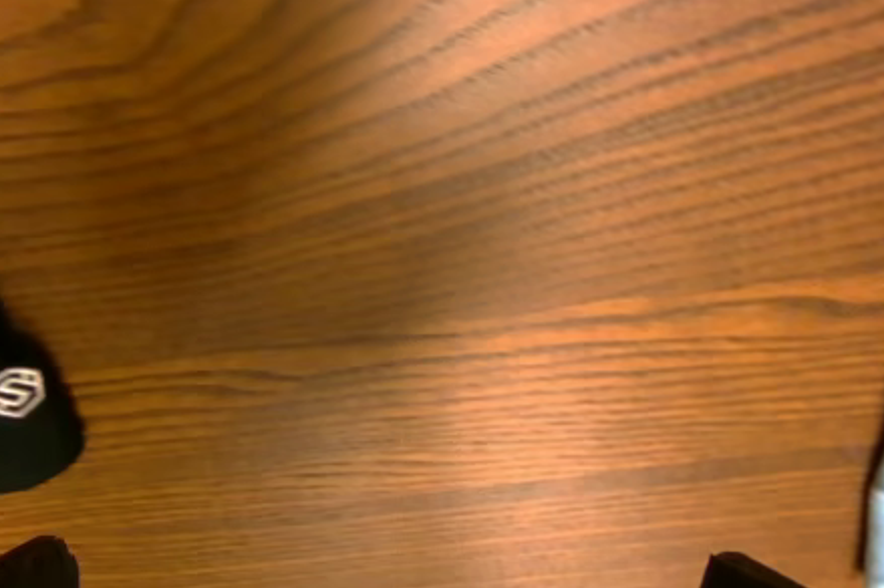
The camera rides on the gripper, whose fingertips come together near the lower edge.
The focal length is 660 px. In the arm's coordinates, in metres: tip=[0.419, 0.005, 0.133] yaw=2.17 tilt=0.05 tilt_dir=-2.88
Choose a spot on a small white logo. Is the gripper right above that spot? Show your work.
Small white logo: at (13, 389)
Going straight down, the gripper lands at: (384, 280)
Offset right in the picture ≈ -0.127 m
Offset up in the picture ≈ -0.035 m
Picture right, in the arm's axes = (cos(yaw), sin(yaw)) = (cos(2.17), sin(2.17)) = (-0.564, 0.826)
Picture up, in the arm's axes = (-sin(yaw), cos(yaw)) = (-0.826, -0.564)
Move = offset right × picture right + offset up × picture up = -0.127 × (-0.564, 0.826) + (-0.035) × (-0.826, -0.564) = (0.101, -0.085) m
Goal = tip + move = (0.419, 0.005) + (0.101, -0.085) = (0.520, -0.080) m
Length of the move = √(0.101² + (-0.085)²) = 0.132 m
Lined up (within 0.02 m)? 0.132 ≥ 0.02, so no
